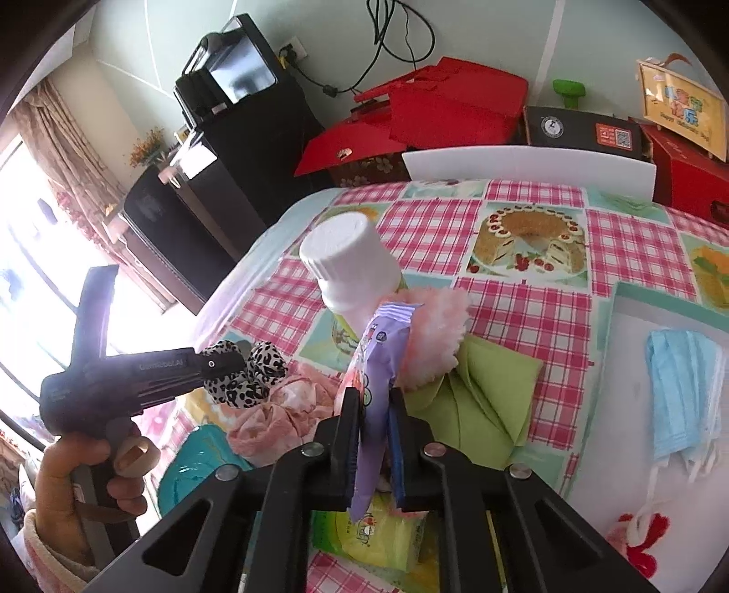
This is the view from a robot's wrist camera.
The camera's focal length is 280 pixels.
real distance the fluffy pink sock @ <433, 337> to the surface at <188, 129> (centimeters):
114.8
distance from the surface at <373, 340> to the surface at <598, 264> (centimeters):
21.3
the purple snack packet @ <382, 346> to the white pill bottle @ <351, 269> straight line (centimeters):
6.1
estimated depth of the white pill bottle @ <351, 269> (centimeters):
16.0
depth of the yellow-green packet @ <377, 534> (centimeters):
11.9
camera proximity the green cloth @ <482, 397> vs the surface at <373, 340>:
surface at <373, 340>
